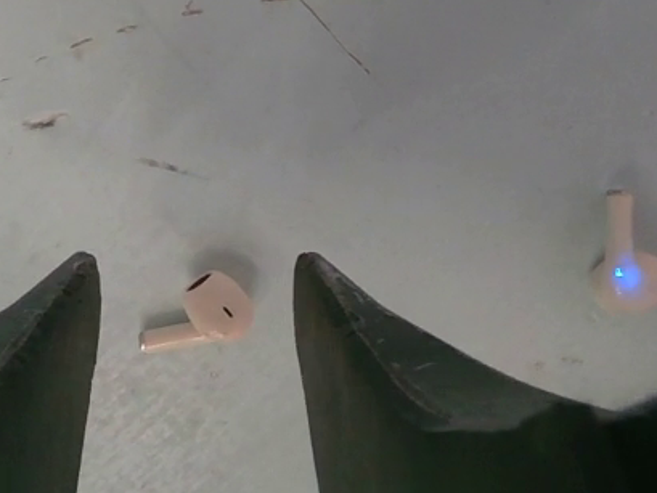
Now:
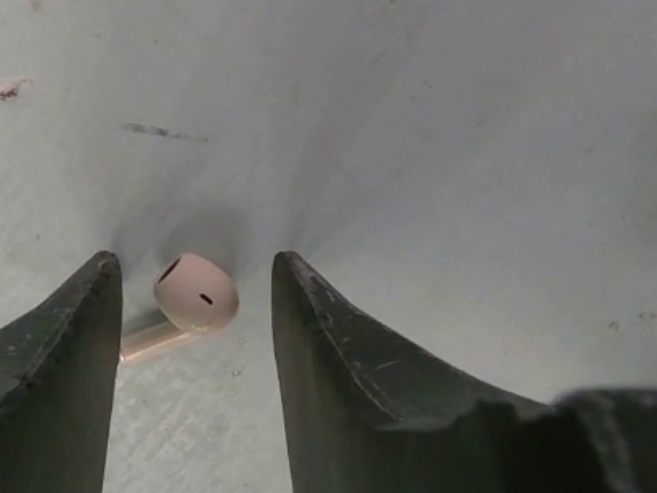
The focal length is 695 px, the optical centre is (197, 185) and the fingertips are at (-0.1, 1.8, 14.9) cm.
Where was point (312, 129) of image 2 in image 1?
[297, 177]
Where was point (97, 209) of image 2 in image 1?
[110, 226]
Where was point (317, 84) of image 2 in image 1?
[305, 140]
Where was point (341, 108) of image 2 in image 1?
[323, 162]
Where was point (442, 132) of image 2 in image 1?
[406, 190]
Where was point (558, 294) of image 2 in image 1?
[493, 335]
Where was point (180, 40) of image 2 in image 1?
[195, 94]
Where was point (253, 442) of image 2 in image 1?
[222, 436]
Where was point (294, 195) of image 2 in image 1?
[278, 230]
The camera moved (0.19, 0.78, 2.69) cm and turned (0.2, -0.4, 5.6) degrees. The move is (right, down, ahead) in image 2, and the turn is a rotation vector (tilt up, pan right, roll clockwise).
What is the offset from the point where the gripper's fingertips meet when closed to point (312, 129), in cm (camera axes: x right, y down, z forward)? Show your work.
In image 1: (297, 177)
Lens distortion: small
Without the rotation = (297, 177) rotated by (-0.2, 0.4, -5.6) degrees = (301, 169)
Parallax in y = 169 - 129 = 40 px
Pixels from centre = 169 - 185 = -16 px
Depth = (focal length · move down - pixels from centre · move ahead) / parallax = (695 · 0.78 - (-16) · 2.69) / 40 = (542.1 - (-43.04)) / 40 = 585.14 / 40 = 14.6 cm
Right of the camera = (x - centre x) · depth / focal length = (312 - 197) · 14.6 / 695 = 2.4 cm
Down from the camera = (y - centre y) · depth / focal length = (129 - 185) · 14.6 / 695 = -1.2 cm
Offset = (right, down, depth) - fingertips = (2.4, -1.2, 14.6) - (-0.1, 1.8, 14.9) = (2.5, -3.0, -0.3) cm
Between the fingers? no
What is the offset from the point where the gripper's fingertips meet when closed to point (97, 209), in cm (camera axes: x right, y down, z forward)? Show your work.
In image 1: (110, 226)
Lens distortion: small
Without the rotation = (110, 226) rotated by (-0.2, 0.4, -5.6) degrees = (119, 236)
Parallax in y = 236 - 209 = 27 px
Pixels from centre = 236 - 185 = 51 px
Depth = (focal length · move down - pixels from centre · move ahead) / parallax = (695 · 0.78 - 51 · 2.69) / 27 = (542.1 - 137.19) / 27 = 404.91 / 27 = 15.0 cm
Right of the camera = (x - centre x) · depth / focal length = (97 - 197) · 15.0 / 695 = -2.2 cm
Down from the camera = (y - centre y) · depth / focal length = (209 - 185) · 15.0 / 695 = 0.5 cm
Offset = (right, down, depth) - fingertips = (-2.2, 0.5, 15.0) - (-0.1, 1.8, 14.9) = (-2.1, -1.3, 0.1) cm
Between the fingers? maybe
